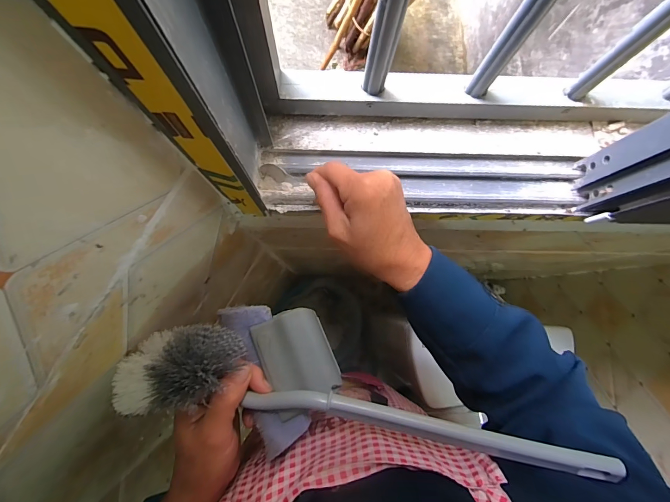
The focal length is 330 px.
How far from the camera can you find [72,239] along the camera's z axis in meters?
0.158

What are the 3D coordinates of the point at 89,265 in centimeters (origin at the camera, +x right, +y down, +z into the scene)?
(-13.3, 0.8, 17.8)

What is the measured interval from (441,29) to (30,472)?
2.082 meters

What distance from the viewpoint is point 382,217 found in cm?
25.4

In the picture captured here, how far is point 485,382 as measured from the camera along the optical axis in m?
0.302

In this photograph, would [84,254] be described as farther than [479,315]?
No

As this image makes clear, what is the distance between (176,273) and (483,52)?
5.483 ft

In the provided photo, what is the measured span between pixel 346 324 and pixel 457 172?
2.967ft

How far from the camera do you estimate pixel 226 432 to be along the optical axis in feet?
0.827

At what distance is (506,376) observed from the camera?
0.293 meters

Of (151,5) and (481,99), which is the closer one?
(151,5)

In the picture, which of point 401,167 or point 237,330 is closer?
point 237,330

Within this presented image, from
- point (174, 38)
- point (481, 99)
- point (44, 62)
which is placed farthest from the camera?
point (481, 99)

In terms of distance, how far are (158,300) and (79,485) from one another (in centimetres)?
24.1

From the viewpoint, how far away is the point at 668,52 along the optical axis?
692 mm

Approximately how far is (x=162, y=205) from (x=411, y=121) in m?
0.287

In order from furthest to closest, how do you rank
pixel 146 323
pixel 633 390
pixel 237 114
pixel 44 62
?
pixel 633 390 > pixel 146 323 > pixel 237 114 > pixel 44 62

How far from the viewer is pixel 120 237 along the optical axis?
19.1cm

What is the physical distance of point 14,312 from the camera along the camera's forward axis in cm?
14.9

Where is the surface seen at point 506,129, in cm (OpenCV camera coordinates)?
(19.7, -13.9, 38.0)

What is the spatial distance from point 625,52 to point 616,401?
2.771ft

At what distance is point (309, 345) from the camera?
0.917 feet

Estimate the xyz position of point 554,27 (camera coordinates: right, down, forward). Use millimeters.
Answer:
(689, -701, 1040)
